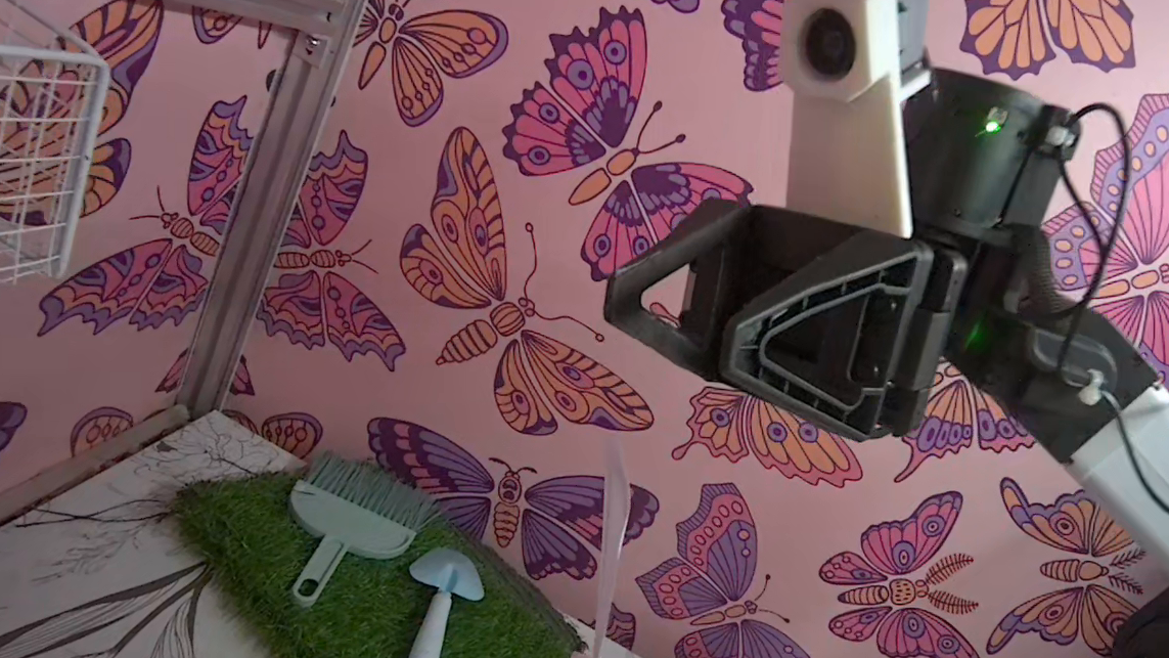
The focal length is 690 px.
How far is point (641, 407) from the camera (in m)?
0.72
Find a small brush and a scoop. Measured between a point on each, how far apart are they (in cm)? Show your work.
Small brush: at (354, 505), depth ~ 67.4 cm
Scoop: at (443, 568), depth ~ 65.9 cm
Offset across the image ~ 10.6 cm
Depth offset = 67.4 - 65.9 = 1.5 cm
Straight-line distance = sqrt(offset across the image**2 + depth offset**2) = sqrt(10.6**2 + 1.5**2) = 10.7 cm
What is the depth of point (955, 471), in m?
0.71
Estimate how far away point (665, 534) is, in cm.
76.2
